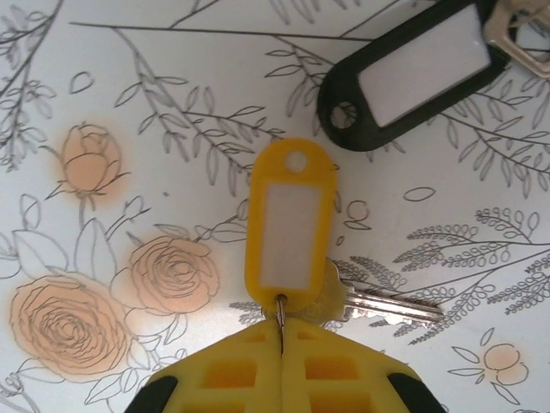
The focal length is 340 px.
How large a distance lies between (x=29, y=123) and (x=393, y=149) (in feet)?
0.314

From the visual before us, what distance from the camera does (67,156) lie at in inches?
3.59

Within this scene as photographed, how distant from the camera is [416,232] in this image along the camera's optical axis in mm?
93

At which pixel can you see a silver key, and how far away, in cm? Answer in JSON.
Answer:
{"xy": [391, 304], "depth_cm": 10.0}

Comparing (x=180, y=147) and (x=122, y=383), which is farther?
(x=122, y=383)

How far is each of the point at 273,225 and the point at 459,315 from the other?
6.3 centimetres

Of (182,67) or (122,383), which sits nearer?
(182,67)

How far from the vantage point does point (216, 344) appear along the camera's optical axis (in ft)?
0.249

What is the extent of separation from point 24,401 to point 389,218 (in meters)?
0.139

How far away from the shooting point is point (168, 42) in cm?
8.1

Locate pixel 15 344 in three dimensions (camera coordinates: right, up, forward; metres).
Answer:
(-0.086, -0.046, 0.112)

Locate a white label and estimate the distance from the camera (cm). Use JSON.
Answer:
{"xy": [413, 71], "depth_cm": 7.7}

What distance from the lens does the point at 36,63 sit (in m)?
0.084

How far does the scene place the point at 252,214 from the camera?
0.296 ft

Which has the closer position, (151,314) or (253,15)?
(253,15)

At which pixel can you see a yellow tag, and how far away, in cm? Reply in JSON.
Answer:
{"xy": [291, 226], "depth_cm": 9.0}

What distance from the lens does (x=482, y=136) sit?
0.084 metres

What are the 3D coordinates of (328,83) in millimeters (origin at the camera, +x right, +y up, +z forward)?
(12, 28, 76)

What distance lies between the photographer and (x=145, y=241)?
9.8 cm

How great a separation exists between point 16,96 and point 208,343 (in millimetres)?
88
